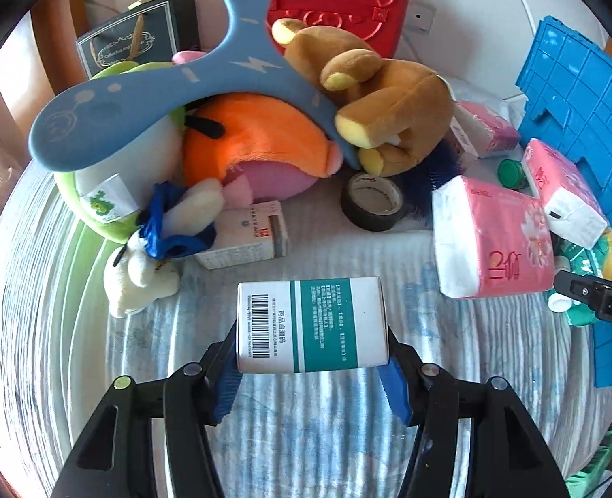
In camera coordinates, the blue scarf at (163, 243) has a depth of 11.1 centimetres.
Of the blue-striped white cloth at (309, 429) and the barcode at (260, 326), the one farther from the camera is the blue-striped white cloth.
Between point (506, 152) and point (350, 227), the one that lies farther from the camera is point (506, 152).
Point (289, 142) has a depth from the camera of 13.7 centimetres.
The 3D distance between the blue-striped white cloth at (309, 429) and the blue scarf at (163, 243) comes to 13.5 centimetres.
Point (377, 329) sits 8.6 centimetres from the camera.
